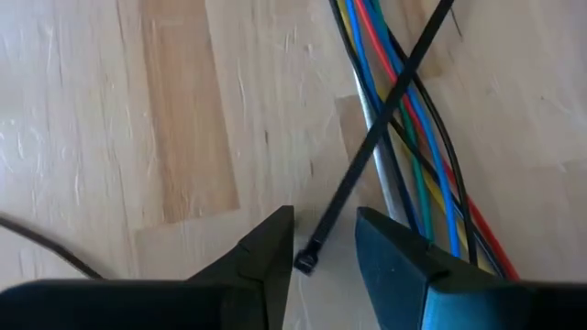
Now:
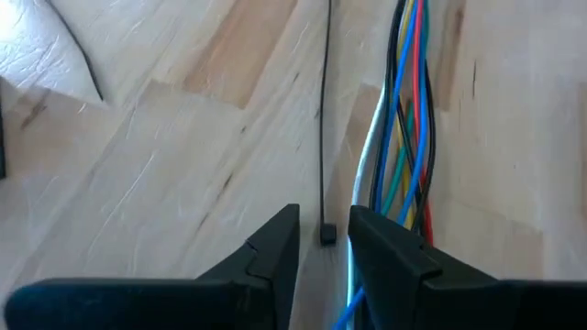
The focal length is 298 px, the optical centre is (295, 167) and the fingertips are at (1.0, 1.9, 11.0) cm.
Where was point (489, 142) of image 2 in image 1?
[505, 87]
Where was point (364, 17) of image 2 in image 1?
[295, 14]
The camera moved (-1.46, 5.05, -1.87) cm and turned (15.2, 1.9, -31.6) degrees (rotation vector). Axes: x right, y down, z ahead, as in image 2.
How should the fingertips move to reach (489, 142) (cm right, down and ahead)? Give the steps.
In image 1: (505, 87)
Lens distortion: small
With the camera's turn undone = (505, 87) rotated by (-15.2, -1.9, 31.6) degrees = (483, 282)
Shift in y = 282 - 142 = 140 px
Pixels from centre = 282 - 167 = 115 px
Depth = (focal length × move down - pixels from centre × move ahead) / shift = (298 × 5.05 - 115 × (-1.87)) / 140 = (1504.9 - (-215.05)) / 140 = 1719.95 / 140 = 12.3 cm
Right of the camera = (x - centre x) × depth / focal length = (489 - 295) × 12.3 / 298 = 8.0 cm
Down from the camera = (y - centre y) × depth / focal length = (142 - 167) × 12.3 / 298 = -1.0 cm
Offset = (right, down, depth) - fingertips = (8.0, -1.0, 12.3) - (1.0, 1.9, 11.0) = (7.0, -2.9, 1.3) cm
Between the fingers? no
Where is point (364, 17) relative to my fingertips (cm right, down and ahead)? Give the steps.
In image 1: (295, 14)
Lens distortion: small
With the camera's turn undone = (295, 14) rotated by (-15.2, -1.9, 31.6) degrees = (339, 118)
Shift in y = 118 - 17 = 101 px
Pixels from centre = 118 - 167 = -49 px
Depth = (focal length × move down - pixels from centre × move ahead) / shift = (298 × 5.05 - (-49) × (-1.87)) / 101 = (1504.9 - 91.63) / 101 = 1413.27 / 101 = 14.0 cm
Right of the camera = (x - centre x) × depth / focal length = (364 - 295) × 14.0 / 298 = 3.2 cm
Down from the camera = (y - centre y) × depth / focal length = (17 - 167) × 14.0 / 298 = -7.0 cm
Offset = (right, down, depth) - fingertips = (3.2, -7.0, 14.0) - (1.0, 1.9, 11.0) = (2.2, -8.9, 3.0) cm
Between the fingers? no
